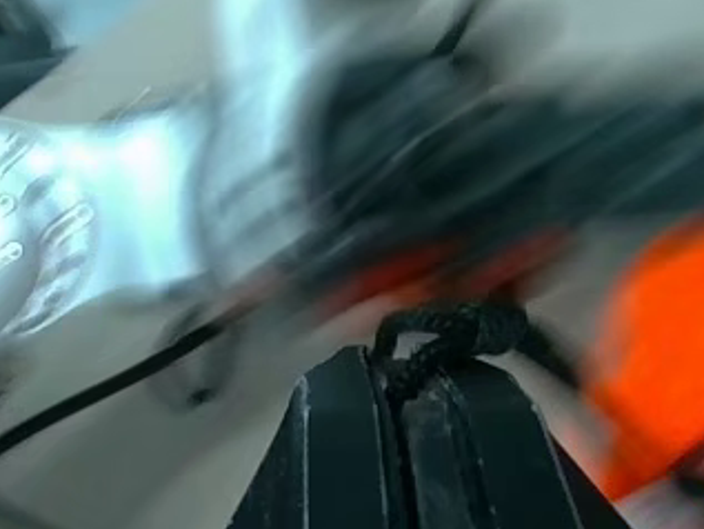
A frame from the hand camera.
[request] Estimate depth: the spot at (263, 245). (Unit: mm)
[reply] 211 millimetres
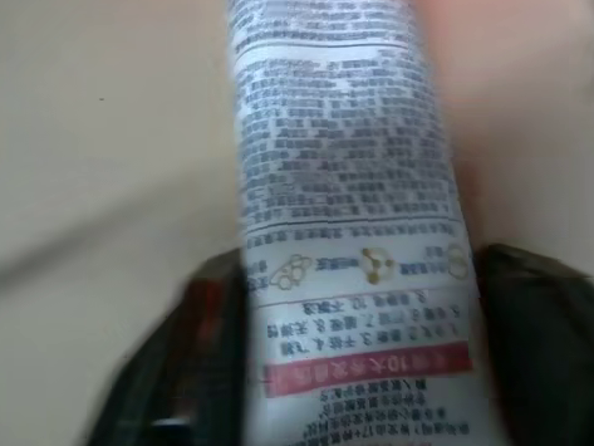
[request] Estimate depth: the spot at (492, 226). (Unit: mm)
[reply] 96 millimetres
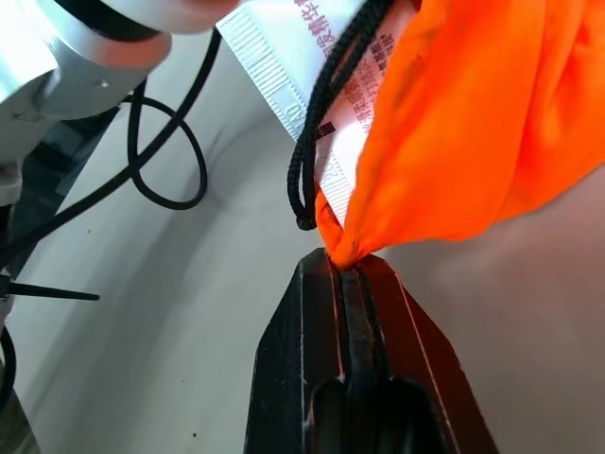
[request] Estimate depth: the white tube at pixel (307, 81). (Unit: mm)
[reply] 82 millimetres
